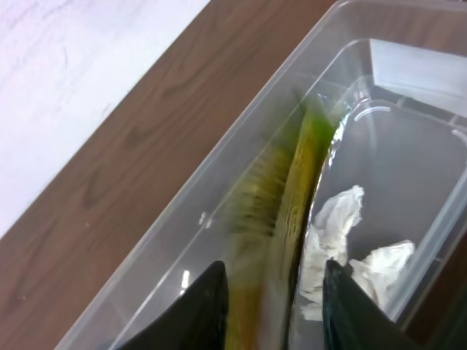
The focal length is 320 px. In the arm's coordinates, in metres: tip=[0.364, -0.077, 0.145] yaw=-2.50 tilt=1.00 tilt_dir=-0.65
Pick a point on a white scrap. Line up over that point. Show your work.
White scrap: pixel (338, 218)
Going straight down, the gripper lands at: (357, 323)
Offset right in the image ≈ -0.003 m
Offset up in the image ≈ 0.072 m
Image right, in the arm's axes = (cos(yaw), sin(yaw)) = (cos(-2.50), sin(-2.50)) = (-0.801, -0.598)
Image up, in the arm's axes = (-sin(yaw), cos(yaw)) = (0.598, -0.801)
Move = offset right × image right + offset up × image up = -0.003 × (-0.801, -0.598) + 0.072 × (0.598, -0.801) = (0.045, -0.056) m
Goal = tip + move = (0.364, -0.077) + (0.045, -0.056) = (0.409, -0.133) m
Length of the move = √(0.045² + (-0.056)²) = 0.072 m
Lined up to begin with (within 0.02 m)? 0.072 ≥ 0.02, so no
